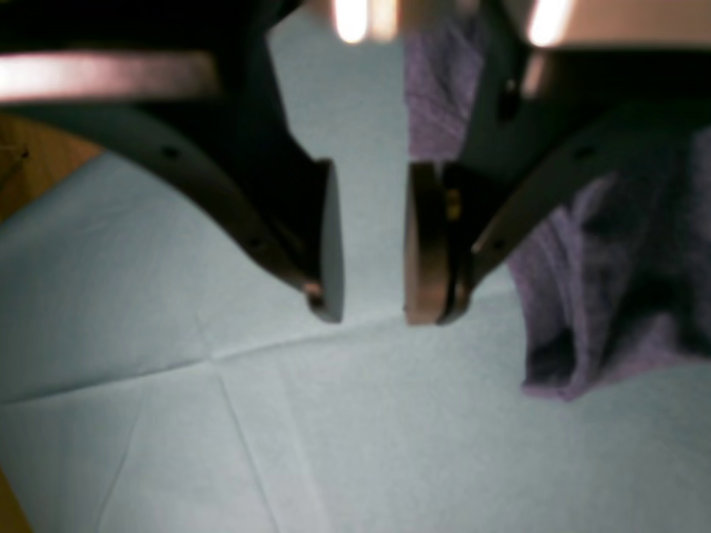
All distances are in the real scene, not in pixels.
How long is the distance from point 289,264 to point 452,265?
35 millimetres

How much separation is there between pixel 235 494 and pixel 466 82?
36.8 cm

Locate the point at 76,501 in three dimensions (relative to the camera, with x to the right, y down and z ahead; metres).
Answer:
(-0.354, 0.299, 0.524)

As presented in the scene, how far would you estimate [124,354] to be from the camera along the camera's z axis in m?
0.39

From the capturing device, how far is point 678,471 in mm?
180

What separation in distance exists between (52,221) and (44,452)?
34.1 centimetres

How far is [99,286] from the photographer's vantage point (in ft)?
1.23

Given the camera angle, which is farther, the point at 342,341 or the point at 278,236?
the point at 342,341

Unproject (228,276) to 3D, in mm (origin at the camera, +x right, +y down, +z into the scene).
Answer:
(-93, 7, 294)

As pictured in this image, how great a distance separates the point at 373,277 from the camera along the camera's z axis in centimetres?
23.5

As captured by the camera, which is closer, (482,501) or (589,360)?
(589,360)

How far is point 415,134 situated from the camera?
0.642 feet

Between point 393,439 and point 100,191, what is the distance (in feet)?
1.00

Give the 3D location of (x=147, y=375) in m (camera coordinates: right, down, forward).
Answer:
(-0.189, 0.100, 0.375)

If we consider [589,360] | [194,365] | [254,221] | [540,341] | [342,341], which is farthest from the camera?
[194,365]

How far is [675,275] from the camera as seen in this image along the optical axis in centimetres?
15.3

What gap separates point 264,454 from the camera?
323 millimetres

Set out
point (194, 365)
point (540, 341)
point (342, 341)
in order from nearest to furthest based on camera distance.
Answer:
point (540, 341) < point (342, 341) < point (194, 365)

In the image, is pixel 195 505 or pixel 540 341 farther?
pixel 195 505

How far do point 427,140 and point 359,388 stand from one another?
162 mm

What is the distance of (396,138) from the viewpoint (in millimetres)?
209

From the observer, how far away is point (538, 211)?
0.07m

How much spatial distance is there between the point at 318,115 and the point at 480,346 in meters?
0.16
